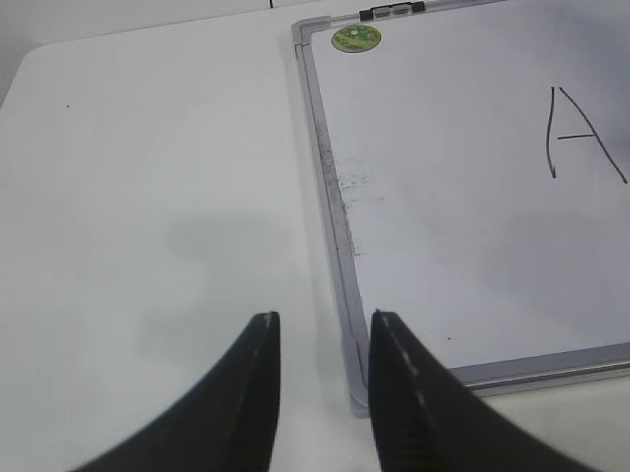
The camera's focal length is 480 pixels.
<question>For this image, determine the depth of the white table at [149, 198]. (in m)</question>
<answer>roughly 0.436 m</answer>
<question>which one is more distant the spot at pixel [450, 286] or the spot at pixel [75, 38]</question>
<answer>the spot at pixel [75, 38]</answer>
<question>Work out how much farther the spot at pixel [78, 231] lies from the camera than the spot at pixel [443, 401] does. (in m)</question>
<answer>roughly 0.340 m</answer>
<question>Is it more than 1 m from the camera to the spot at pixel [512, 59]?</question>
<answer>no</answer>
